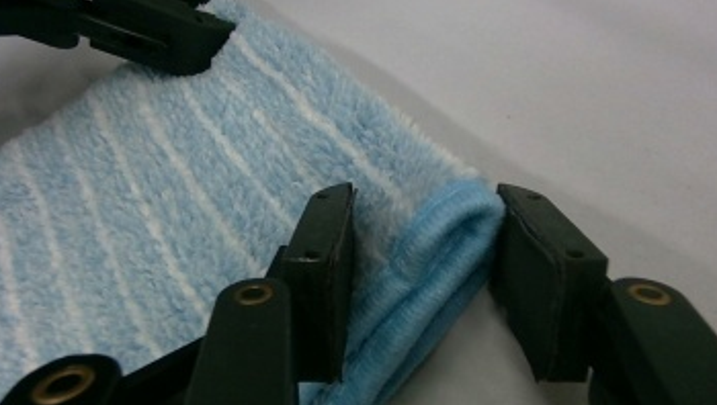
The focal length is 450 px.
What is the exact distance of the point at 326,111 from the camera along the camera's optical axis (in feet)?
0.352

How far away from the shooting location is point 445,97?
0.444 feet

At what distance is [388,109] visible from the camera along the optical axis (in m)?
0.100

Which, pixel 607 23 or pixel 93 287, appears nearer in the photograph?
pixel 93 287

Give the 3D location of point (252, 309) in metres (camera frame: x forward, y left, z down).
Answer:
(0.064, 0.015, 0.015)

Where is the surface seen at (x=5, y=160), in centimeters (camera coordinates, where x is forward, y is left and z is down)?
(14.1, 10.7, -1.3)

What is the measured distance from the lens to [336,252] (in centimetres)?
7.2

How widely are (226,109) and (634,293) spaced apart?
0.105 metres

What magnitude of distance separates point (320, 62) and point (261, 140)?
0.091ft

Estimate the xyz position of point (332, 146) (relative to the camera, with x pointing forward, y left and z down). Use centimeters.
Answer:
(10.1, 0.6, -1.3)

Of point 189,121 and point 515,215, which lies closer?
point 515,215

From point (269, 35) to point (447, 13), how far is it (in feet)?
0.199

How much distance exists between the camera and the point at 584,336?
68mm

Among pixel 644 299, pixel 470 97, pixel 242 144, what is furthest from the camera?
pixel 470 97

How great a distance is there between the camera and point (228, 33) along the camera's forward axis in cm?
14.7

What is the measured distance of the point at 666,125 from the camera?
111 mm

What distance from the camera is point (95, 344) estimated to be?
0.094 m

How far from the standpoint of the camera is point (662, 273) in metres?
0.098

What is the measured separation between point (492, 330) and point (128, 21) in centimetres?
13.7

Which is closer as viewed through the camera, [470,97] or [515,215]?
[515,215]

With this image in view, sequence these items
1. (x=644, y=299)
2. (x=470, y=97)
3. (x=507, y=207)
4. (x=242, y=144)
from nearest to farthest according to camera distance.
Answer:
1. (x=644, y=299)
2. (x=507, y=207)
3. (x=242, y=144)
4. (x=470, y=97)

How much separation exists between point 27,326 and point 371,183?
80 millimetres
